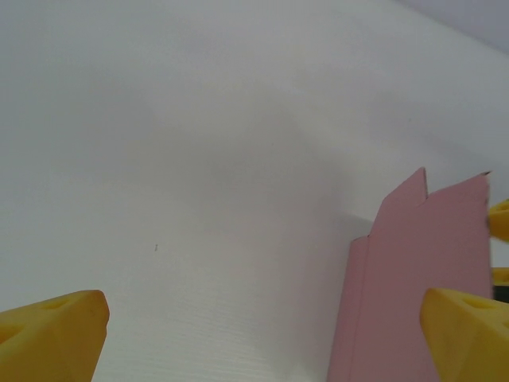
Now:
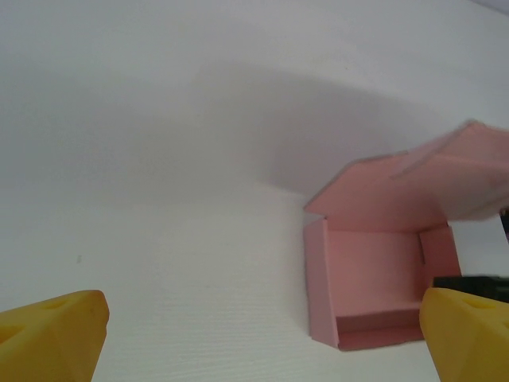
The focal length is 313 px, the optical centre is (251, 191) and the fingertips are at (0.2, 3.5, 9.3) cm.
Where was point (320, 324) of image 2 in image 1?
[342, 358]
